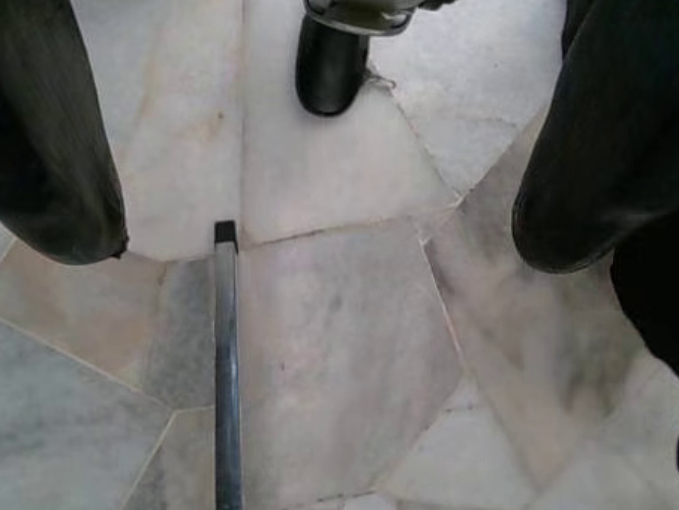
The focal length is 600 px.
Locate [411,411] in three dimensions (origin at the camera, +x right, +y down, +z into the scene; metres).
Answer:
(0.082, 0.181, 0.680)

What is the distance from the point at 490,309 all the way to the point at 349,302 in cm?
16.0

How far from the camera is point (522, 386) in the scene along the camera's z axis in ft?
2.266

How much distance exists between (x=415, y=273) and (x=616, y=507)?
39.0cm

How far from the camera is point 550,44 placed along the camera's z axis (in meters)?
0.651

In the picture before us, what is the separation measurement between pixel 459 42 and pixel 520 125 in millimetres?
108

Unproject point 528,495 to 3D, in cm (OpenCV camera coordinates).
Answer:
(22.6, 28.9, 70.7)

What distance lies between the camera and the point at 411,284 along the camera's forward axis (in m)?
0.665

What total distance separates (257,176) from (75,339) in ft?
0.877

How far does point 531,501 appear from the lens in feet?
2.326

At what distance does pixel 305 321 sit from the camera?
2.158ft

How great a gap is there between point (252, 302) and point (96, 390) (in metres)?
0.201

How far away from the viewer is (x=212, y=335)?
0.648 m

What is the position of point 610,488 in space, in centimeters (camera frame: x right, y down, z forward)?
(32.9, 28.4, 71.9)

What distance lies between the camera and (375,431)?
0.679 metres

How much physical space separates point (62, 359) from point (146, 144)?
0.252 metres

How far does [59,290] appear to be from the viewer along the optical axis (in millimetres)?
629

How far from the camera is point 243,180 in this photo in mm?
635
